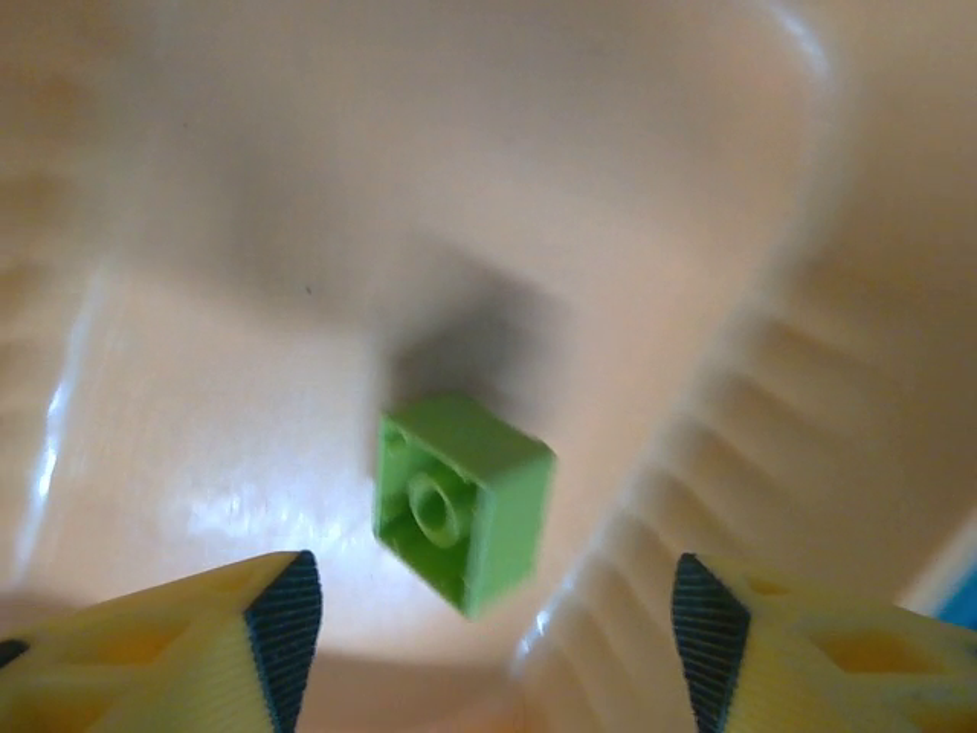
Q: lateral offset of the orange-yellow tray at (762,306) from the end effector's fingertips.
2.3 inches to the right
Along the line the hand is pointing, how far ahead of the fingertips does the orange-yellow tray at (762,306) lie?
2.3 inches
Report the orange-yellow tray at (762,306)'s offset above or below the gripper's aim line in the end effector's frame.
1.0 inches up
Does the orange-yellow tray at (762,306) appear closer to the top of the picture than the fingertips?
yes
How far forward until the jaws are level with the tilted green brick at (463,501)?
0.9 inches
